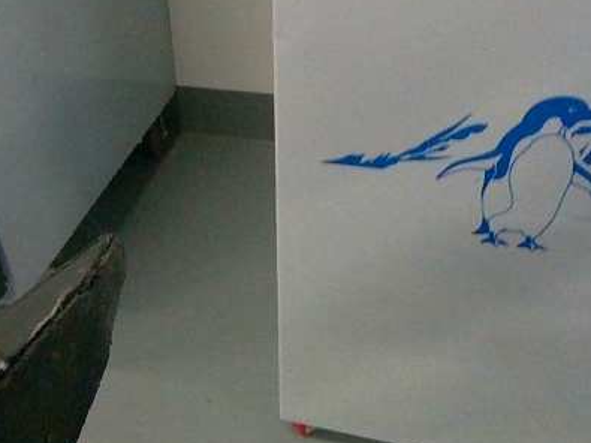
need to line the fingers up with the penguin decal at column 536, row 174, which way, left or right? Answer: right
In the direction the gripper is pointing, how far off is the penguin decal at column 536, row 174? Answer: 25.7 centimetres
